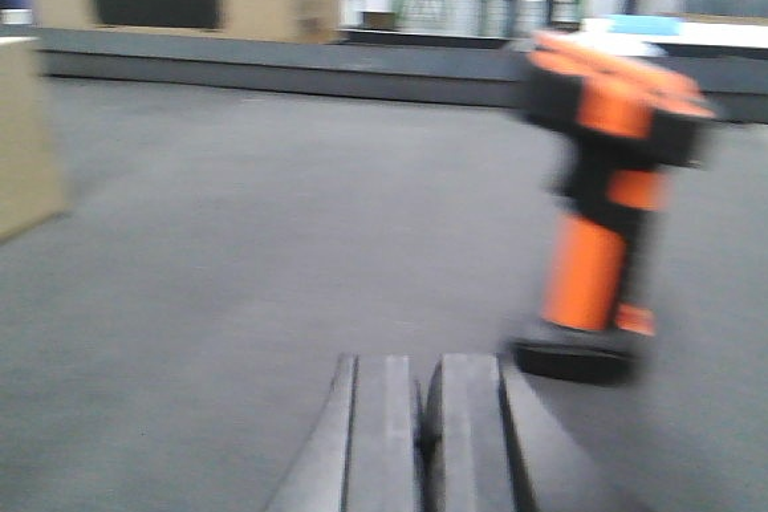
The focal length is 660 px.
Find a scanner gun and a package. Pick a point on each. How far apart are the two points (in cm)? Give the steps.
Scanner gun: at (604, 211), depth ~ 35.2 cm
Package: at (27, 138), depth ~ 54.6 cm
Gap in the image plane ~ 42.3 cm
Depth gap = 54.6 - 35.2 = 19.4 cm
Straight-line distance = sqrt(gap in the image plane**2 + depth gap**2) = sqrt(42.3**2 + 19.4**2) = 46.5 cm
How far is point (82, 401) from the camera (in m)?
0.352
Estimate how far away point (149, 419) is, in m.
0.338
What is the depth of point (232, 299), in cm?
45.1
